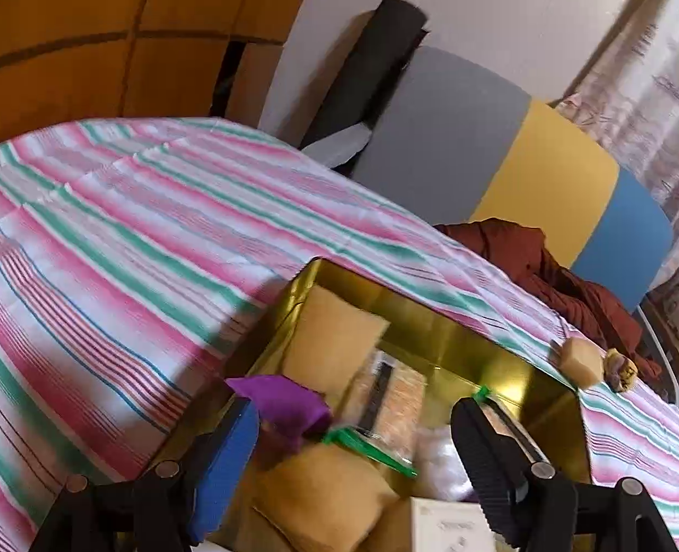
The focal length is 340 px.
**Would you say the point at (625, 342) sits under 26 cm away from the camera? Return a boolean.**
false

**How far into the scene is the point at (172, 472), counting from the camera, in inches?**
2.6 in.

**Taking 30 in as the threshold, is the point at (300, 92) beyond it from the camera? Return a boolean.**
true

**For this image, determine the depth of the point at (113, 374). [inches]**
7.0 in or so.

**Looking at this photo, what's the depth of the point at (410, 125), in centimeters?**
Close to 89.7 cm.

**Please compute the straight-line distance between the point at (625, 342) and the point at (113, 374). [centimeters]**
It's about 86.9 cm.

